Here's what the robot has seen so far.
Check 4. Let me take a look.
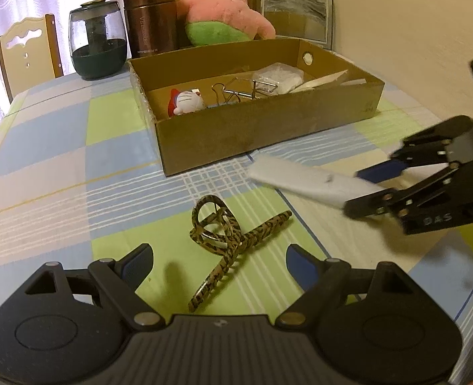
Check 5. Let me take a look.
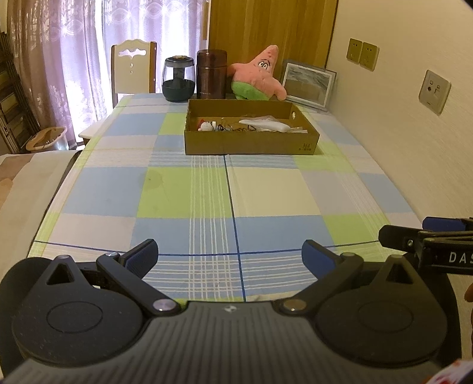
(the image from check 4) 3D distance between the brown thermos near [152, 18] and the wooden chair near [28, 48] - 849 mm
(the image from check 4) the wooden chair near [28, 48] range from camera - 661 mm
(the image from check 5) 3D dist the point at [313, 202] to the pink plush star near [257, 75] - 509 mm
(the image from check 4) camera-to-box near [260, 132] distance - 254 mm
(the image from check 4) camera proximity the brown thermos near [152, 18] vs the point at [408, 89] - the brown thermos near [152, 18]
